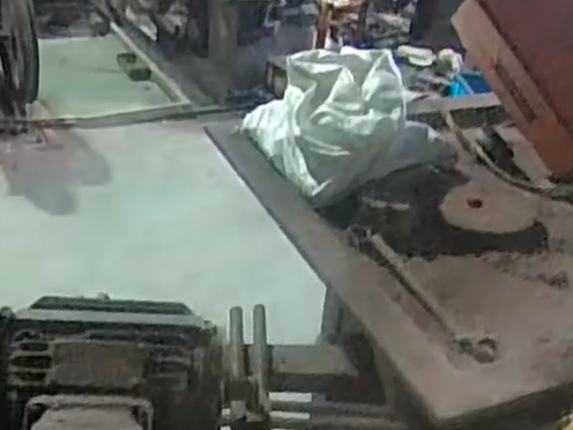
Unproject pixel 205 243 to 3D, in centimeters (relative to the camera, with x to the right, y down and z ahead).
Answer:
(-28.7, 10.0, 274.7)

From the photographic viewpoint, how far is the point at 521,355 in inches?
35.53

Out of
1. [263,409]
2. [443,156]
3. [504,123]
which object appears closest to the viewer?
[263,409]

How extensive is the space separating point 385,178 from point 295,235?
0.612 ft

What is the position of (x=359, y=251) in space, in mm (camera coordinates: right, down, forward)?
(103, 51, 1089)

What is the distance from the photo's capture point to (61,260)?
2.629 meters

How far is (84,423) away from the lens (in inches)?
25.58

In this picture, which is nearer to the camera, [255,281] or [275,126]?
[275,126]

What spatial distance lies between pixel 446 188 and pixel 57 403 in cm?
72.6

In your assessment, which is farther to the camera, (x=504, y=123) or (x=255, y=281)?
(x=255, y=281)

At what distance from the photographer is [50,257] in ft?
8.672

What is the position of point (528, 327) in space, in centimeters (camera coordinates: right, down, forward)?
(29.9, 13.9, 95.6)

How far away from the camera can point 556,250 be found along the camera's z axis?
1.118 metres

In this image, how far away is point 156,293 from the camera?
2.504m

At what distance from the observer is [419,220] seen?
3.783 ft

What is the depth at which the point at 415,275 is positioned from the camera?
1.052 m

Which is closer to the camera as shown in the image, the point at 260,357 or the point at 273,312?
the point at 260,357

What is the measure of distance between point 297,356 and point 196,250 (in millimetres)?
1684

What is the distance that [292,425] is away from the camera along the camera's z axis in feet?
3.315

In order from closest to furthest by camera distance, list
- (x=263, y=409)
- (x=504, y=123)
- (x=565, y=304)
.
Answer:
(x=263, y=409), (x=565, y=304), (x=504, y=123)

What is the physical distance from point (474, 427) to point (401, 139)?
493 mm

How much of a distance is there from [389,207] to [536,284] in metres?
0.228

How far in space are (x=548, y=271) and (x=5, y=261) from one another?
2001 millimetres
